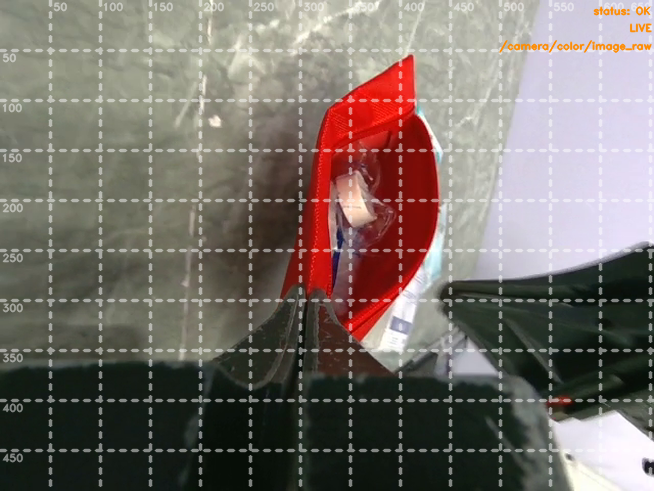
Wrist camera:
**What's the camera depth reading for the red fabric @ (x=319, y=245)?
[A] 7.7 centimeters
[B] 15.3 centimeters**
[B]

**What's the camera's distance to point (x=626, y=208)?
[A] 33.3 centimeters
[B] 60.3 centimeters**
[B]

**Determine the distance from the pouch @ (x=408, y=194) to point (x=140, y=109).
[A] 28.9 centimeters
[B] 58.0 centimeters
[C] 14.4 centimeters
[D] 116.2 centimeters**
[C]

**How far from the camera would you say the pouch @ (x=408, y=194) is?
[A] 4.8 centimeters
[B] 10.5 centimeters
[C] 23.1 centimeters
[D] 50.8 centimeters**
[C]

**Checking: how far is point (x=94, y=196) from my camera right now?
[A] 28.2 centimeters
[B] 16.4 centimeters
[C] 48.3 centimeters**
[B]

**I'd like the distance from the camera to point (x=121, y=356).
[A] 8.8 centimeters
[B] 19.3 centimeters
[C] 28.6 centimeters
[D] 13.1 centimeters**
[B]

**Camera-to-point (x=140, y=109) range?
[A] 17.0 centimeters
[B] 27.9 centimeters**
[A]

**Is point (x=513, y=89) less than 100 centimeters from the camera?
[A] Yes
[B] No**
[A]

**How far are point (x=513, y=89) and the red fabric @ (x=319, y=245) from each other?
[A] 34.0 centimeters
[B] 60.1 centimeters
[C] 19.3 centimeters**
[B]

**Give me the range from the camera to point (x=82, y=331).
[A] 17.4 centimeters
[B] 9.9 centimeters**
[A]

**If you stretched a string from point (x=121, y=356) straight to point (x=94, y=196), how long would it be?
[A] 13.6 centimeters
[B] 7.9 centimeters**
[B]

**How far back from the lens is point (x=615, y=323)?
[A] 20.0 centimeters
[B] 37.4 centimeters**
[A]

